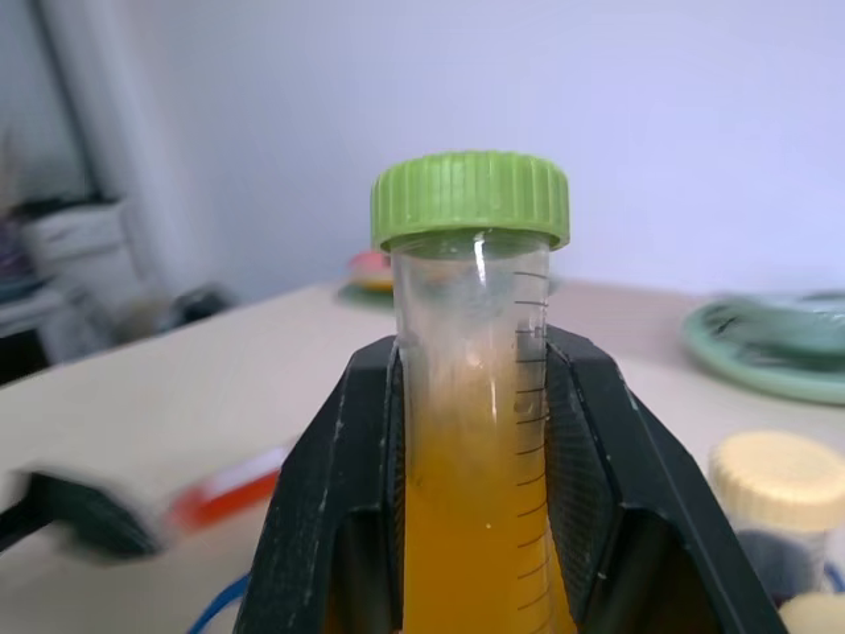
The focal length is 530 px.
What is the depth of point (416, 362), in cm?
8.4
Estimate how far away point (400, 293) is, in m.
0.086
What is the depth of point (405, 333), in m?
0.086
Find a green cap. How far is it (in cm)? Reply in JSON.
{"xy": [453, 190], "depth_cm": 7.5}
